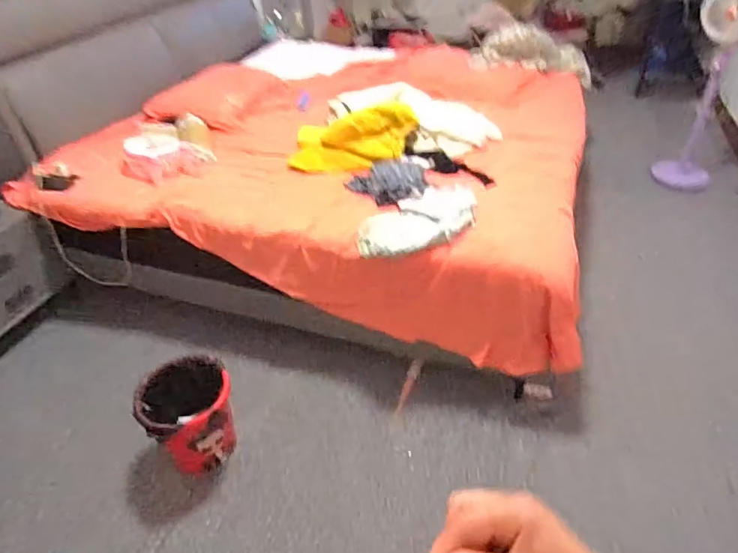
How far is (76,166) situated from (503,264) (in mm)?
1683

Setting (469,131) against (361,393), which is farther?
(469,131)

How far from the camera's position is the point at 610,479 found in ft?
4.757

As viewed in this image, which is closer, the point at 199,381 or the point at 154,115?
the point at 199,381

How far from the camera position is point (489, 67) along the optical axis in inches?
102.26

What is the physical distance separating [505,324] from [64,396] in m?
1.526

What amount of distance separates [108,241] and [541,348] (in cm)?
163.5

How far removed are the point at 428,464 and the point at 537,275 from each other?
66.0 cm

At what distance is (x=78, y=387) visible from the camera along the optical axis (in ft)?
5.770

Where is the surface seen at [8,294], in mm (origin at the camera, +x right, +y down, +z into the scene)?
(-1316, 64, 1811)

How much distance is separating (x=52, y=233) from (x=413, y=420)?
1.503 metres

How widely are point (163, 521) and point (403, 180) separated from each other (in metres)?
1.282

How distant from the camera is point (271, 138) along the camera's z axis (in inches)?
89.74

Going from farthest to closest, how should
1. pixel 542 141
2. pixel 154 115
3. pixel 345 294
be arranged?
pixel 154 115 → pixel 542 141 → pixel 345 294

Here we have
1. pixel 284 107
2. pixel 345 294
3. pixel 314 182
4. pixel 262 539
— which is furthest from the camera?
pixel 284 107

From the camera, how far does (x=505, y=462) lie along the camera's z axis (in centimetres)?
152.1

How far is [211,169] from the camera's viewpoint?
6.468 feet

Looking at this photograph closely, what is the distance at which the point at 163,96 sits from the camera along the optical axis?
2408 mm

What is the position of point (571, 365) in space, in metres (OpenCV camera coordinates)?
(0.625, 0.274, 1.528)

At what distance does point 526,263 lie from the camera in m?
1.427

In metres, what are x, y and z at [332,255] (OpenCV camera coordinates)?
(-0.117, -0.069, 1.595)

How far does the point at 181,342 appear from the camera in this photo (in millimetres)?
1987

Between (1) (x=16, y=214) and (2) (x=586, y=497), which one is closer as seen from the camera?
(2) (x=586, y=497)
